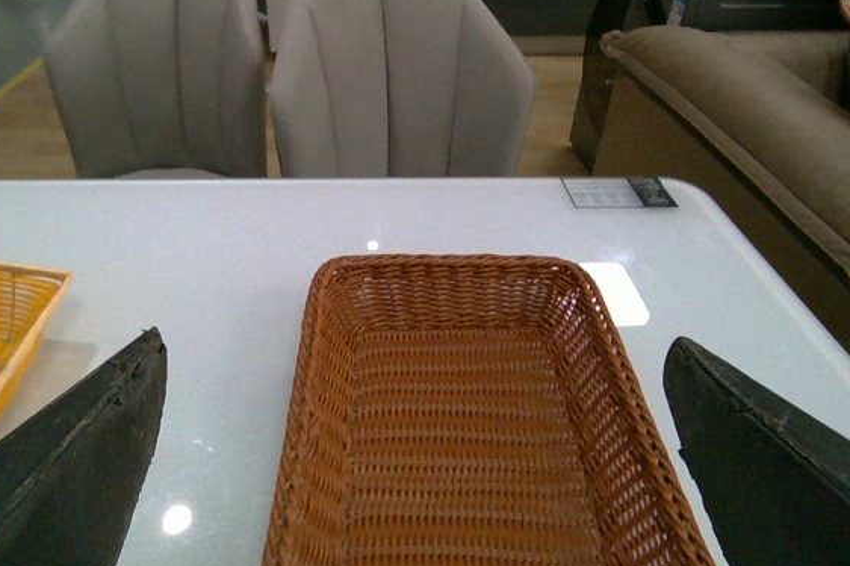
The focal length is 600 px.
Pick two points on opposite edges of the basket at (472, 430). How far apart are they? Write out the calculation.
True span ≈ 24.7 cm
Opposite edges: (290, 413), (650, 415)
Apparent span = √((650 - 290)² + (415 - 413)²) = 360 px
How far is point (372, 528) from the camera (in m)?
0.404
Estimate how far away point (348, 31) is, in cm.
100.2
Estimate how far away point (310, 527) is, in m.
0.367
